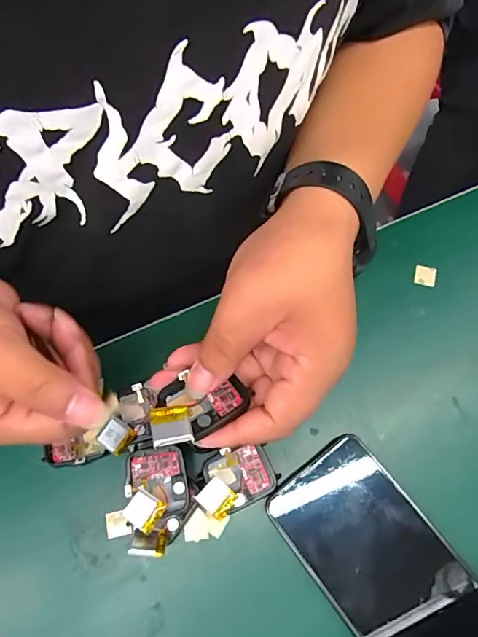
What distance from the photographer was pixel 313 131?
29.9cm

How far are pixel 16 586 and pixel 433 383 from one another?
30.9 cm

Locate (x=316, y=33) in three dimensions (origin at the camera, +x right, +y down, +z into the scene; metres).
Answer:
(0.041, -0.150, 0.238)

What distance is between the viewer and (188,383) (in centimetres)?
24.7

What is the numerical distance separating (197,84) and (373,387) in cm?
22.5

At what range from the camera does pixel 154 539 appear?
0.275 meters

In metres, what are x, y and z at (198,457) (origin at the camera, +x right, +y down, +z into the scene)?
(-0.028, 0.095, 0.310)

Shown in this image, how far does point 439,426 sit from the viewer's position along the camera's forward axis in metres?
0.318

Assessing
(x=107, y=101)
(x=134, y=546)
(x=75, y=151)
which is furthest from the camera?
(x=134, y=546)

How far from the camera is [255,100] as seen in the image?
0.810 ft

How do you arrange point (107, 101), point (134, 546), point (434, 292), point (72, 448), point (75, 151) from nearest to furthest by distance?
point (107, 101) < point (75, 151) < point (134, 546) < point (72, 448) < point (434, 292)

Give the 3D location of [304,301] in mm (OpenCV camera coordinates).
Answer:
(32, -8, 221)

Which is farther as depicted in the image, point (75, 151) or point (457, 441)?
point (457, 441)

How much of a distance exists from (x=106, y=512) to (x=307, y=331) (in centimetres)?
18.9

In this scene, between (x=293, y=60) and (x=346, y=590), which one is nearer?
(x=293, y=60)

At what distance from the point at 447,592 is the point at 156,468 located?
1.778 ft

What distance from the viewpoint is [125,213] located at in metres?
0.282

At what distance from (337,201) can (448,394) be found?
6.70 inches

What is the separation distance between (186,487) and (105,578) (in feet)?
0.253

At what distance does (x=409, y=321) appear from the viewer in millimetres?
341

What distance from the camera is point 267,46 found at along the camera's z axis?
22.5 cm

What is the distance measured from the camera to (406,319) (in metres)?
0.341
